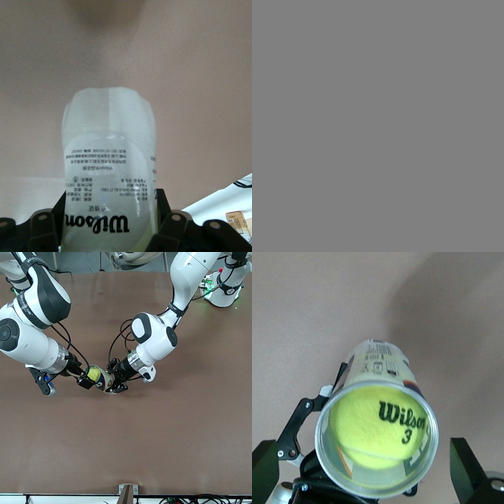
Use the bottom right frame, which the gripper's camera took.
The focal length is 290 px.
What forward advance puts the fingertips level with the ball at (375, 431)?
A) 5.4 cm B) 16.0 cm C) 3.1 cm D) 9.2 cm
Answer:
C)
